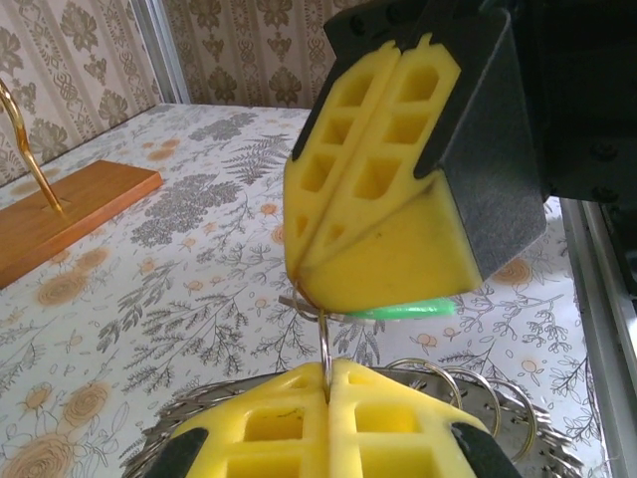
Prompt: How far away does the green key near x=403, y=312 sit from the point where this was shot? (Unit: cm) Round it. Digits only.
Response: 9

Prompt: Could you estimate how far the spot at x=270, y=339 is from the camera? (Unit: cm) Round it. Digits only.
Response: 29

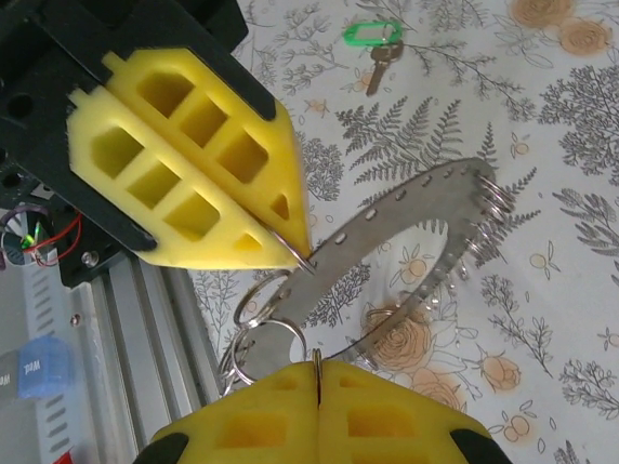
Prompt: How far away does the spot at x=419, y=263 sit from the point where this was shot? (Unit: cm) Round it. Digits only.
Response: 26

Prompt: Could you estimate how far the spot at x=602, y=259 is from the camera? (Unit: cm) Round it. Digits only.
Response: 22

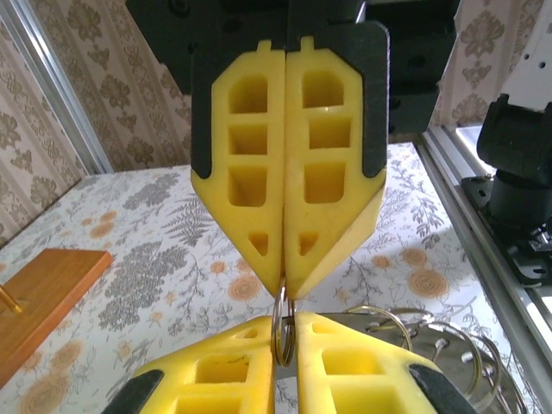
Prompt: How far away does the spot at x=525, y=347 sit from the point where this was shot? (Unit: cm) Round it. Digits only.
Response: 29

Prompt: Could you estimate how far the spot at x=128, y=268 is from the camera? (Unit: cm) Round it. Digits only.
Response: 46

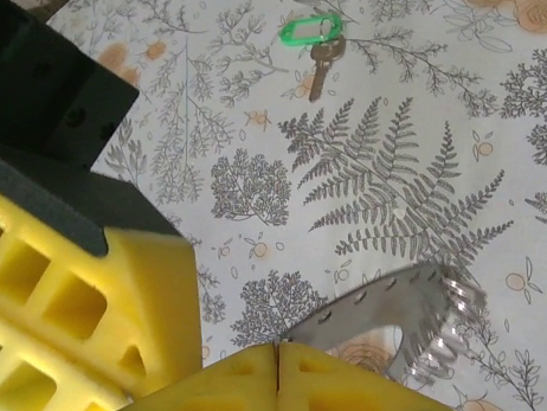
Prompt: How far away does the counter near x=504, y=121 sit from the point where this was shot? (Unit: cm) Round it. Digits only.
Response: 25

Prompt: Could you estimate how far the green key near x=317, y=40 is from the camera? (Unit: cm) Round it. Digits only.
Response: 33

